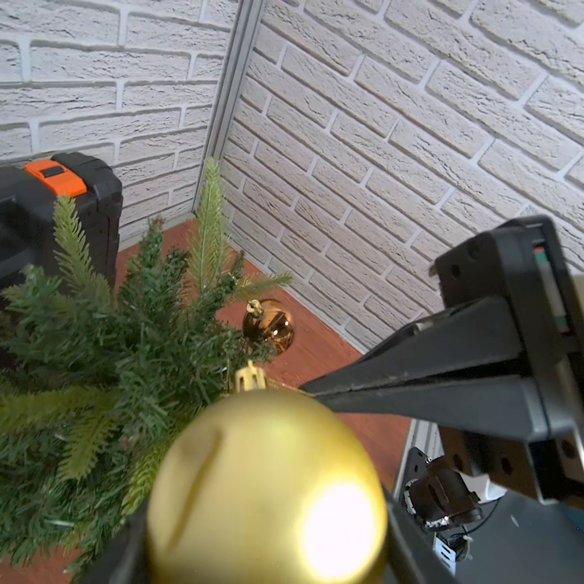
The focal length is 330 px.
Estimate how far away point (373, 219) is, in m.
0.719
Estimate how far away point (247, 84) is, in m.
0.726
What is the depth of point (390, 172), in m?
0.657
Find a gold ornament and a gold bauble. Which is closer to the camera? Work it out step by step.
Gold ornament: at (268, 325), depth ≈ 26.8 cm
Gold bauble: at (268, 507), depth ≈ 6.4 cm
Compare the depths: 6.4 < 26.8
Closer: gold bauble
